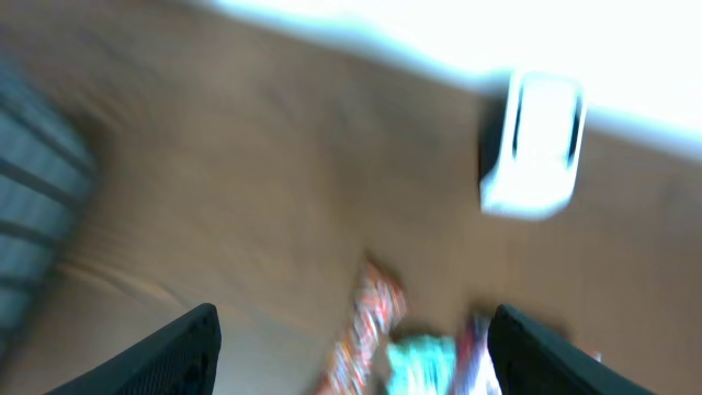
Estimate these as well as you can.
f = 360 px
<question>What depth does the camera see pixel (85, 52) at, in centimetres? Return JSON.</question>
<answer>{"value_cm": 40.2}</answer>
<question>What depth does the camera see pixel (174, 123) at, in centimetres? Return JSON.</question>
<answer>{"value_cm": 39.4}</answer>
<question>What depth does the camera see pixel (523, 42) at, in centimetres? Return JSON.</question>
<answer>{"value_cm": 38.1}</answer>
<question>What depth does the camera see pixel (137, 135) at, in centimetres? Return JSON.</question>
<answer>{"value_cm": 38.3}</answer>
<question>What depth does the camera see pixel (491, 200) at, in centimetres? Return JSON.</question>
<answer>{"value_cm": 39.4}</answer>
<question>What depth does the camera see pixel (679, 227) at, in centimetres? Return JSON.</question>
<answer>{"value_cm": 45.8}</answer>
